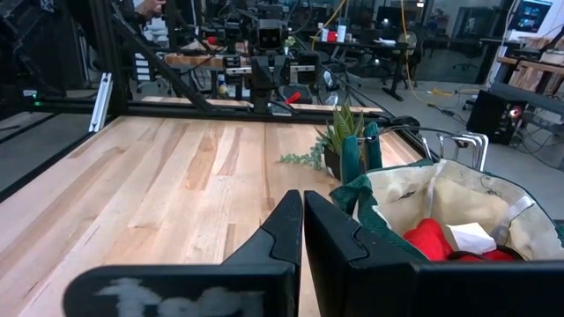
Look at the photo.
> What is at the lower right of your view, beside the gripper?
An open cream and green fabric bag
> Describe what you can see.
My black gripper is over a wooden table with a potted plant and an open cream and green bag holding red items, with a cluttered workshop or lab behind it.
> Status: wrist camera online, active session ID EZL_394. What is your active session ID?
The active session ID is EZL_394.
> Tell me the distance between point (138, 132) and the point seen at (434, 239). No need to be exact. Say it as you would aloud.
twenty-five inches
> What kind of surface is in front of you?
It is a light wooden tabletop made of joined strips.
